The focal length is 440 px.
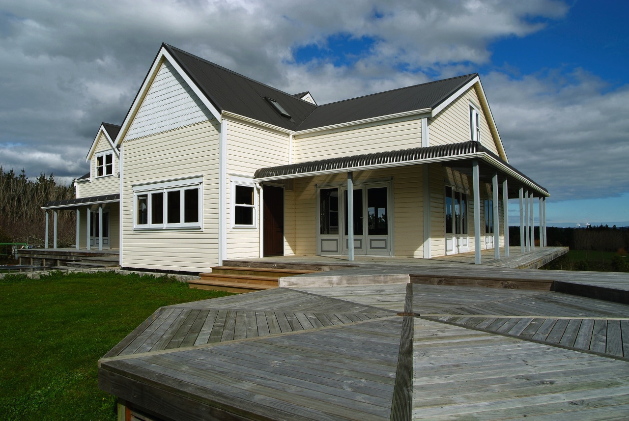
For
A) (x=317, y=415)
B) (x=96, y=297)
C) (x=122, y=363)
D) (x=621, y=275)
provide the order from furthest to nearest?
(x=96, y=297) → (x=621, y=275) → (x=122, y=363) → (x=317, y=415)

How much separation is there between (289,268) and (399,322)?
217 inches

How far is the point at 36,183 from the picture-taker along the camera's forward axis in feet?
145

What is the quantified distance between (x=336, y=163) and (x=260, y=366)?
8.20 meters

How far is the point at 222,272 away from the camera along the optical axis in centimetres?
1101

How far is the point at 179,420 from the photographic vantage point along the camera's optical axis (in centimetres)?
270

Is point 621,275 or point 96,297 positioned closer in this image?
point 621,275

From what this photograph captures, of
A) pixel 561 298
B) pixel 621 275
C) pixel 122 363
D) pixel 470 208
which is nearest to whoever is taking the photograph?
pixel 122 363

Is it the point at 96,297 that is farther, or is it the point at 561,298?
the point at 96,297

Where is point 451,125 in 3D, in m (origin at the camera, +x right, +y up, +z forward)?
(4.18, 2.59, 13.30)

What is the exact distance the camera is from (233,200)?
1147 centimetres

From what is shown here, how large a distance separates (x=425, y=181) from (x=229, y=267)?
5445 millimetres

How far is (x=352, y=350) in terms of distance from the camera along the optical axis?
3.51m

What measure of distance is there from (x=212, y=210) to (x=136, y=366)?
28.2ft

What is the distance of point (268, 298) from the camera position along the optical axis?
20.4 feet

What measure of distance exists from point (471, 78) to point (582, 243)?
664 inches

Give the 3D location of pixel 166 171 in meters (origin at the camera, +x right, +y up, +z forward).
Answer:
(-4.41, 1.17, 13.05)

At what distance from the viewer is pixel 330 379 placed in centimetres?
284

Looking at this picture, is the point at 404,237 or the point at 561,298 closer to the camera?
the point at 561,298

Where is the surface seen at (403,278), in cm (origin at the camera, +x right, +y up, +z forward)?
(155, -119, 762)

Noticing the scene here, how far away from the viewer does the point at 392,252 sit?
1177 centimetres

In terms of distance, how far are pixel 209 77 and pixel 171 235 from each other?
16.1ft

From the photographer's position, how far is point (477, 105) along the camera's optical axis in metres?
15.9
